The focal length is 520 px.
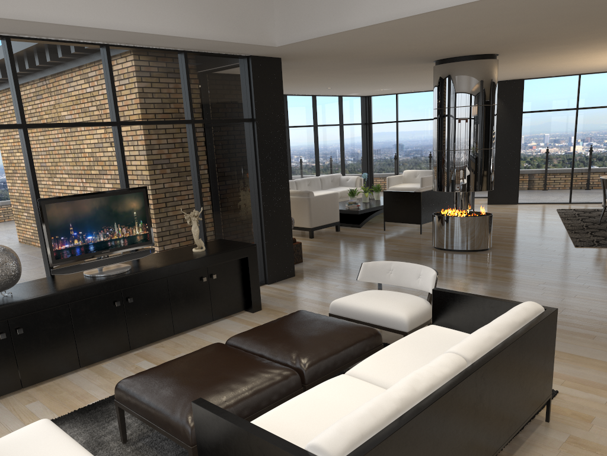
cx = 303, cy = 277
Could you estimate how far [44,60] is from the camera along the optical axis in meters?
4.53

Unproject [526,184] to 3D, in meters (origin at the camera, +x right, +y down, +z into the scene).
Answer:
(5.11, -2.15, 12.02)

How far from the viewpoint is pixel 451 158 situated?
298 inches

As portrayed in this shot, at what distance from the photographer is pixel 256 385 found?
301 cm

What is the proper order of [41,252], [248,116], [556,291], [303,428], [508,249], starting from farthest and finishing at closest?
[508,249], [248,116], [556,291], [41,252], [303,428]

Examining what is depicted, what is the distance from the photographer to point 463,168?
7517 mm

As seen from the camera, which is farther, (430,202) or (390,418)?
(430,202)

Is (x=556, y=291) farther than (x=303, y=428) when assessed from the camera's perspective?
Yes

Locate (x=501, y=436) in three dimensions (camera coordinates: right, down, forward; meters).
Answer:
(1.02, 0.82, 2.71)

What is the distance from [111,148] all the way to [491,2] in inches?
141

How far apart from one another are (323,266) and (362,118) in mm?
7830

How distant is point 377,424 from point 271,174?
16.2 feet

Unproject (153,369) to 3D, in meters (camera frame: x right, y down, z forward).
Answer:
(-0.93, 0.57, 3.24)

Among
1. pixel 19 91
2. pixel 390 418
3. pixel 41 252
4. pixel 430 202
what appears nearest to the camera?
pixel 390 418

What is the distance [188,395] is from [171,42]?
11.8 ft

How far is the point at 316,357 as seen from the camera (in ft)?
11.0

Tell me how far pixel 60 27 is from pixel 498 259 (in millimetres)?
5857

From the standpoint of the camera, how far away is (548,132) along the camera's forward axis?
456 inches

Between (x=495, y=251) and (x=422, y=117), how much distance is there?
6952 mm

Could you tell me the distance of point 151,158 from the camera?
539cm

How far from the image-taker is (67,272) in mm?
4452

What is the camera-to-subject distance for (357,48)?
6.01 meters

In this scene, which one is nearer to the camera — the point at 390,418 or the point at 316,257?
the point at 390,418
